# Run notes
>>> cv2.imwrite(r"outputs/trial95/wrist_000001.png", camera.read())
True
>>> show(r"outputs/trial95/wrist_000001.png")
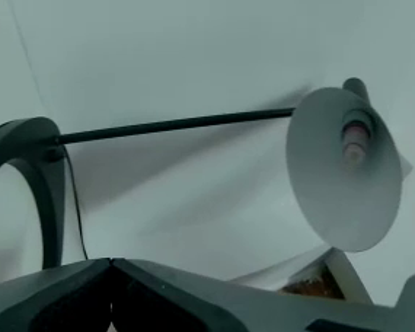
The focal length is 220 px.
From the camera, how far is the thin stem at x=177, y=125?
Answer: ~0.233m
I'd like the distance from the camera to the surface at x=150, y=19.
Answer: ~0.216m
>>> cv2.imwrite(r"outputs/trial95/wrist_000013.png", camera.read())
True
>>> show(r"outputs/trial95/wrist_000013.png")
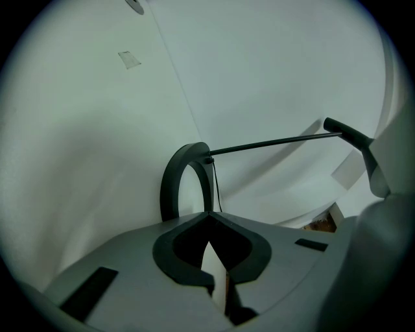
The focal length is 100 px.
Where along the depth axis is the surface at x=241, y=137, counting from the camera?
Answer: ~0.258m
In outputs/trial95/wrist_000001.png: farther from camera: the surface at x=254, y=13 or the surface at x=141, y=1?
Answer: The surface at x=254, y=13
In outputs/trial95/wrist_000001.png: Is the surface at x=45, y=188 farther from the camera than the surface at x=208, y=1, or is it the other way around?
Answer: The surface at x=208, y=1
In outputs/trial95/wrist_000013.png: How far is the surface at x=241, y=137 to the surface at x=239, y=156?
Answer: ~0.060m
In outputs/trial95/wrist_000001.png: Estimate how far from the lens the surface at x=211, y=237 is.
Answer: ~0.515m
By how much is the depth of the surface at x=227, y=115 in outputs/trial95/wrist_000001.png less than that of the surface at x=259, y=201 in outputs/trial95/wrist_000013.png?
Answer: 0.149m
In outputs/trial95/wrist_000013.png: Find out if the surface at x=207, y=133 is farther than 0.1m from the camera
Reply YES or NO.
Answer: YES
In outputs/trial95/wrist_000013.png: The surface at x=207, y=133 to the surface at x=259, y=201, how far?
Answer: ~0.386m
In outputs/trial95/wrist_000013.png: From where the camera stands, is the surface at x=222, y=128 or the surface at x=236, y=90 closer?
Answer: The surface at x=236, y=90
